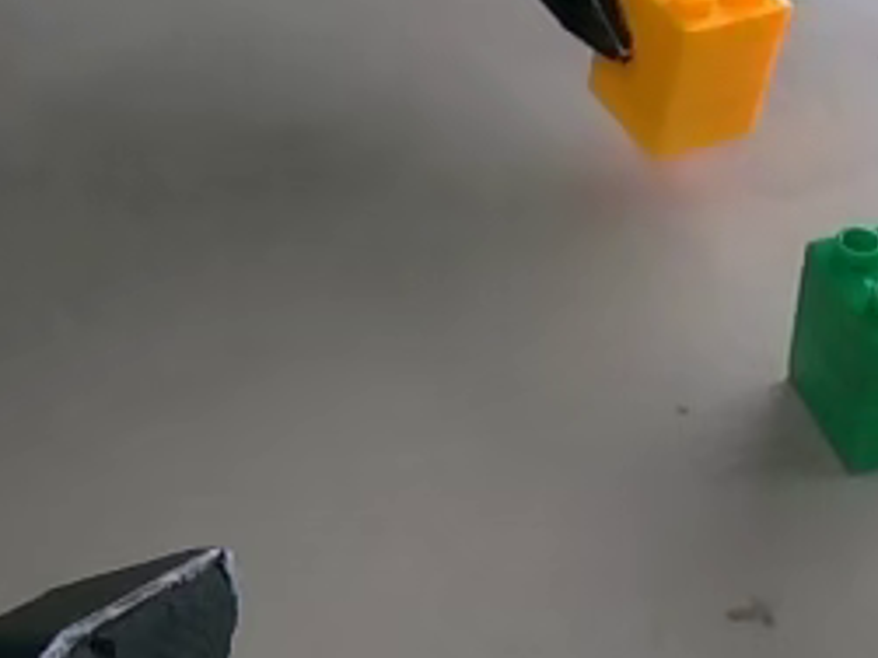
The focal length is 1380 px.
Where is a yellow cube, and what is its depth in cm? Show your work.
Location: (704, 12)
Endpoints: (632, 30), (775, 60)
Apparent size = √((775 − 632)² + (60 − 30)²) = 146 px
True size ≈ 3.4 cm
Depth = focal length × true size / apparent size = 1380 × 3.4 / 146 = 32.1 cm
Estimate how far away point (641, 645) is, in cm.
24.4
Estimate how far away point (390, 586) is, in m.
0.253
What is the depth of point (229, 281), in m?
0.314
